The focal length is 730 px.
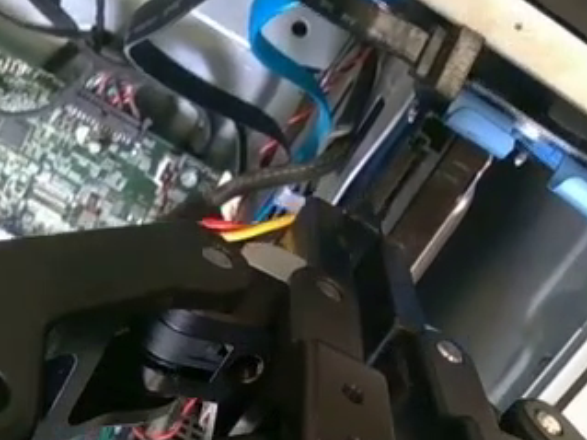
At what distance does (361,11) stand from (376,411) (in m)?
0.084

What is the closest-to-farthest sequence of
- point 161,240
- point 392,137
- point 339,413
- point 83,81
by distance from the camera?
point 339,413 → point 161,240 → point 392,137 → point 83,81

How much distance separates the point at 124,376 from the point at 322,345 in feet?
0.094

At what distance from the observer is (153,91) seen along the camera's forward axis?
12.17 inches

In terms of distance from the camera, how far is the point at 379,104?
20.2 cm

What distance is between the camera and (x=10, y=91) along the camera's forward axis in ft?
1.012

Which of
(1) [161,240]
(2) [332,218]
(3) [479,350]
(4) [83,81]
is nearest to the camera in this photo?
(1) [161,240]

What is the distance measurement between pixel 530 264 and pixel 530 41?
3.79 inches

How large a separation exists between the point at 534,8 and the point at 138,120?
19.7 centimetres

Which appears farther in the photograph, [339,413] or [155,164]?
[155,164]

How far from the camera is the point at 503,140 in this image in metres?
0.164

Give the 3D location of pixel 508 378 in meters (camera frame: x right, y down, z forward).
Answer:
(0.061, 0.045, 0.201)

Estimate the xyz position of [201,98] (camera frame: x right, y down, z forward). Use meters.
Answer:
(-0.024, -0.031, 0.193)

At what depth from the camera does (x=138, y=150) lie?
1.030 feet

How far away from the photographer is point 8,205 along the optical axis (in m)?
0.324

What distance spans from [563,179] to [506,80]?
26 millimetres

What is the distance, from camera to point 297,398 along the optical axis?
0.087 m

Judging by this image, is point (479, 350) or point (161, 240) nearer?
point (161, 240)

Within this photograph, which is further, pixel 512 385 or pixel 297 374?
pixel 512 385

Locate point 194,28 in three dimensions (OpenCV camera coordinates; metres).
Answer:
(-0.041, -0.078, 0.308)

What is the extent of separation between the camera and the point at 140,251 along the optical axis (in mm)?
100

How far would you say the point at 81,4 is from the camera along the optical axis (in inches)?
12.05

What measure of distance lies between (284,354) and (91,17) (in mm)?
244
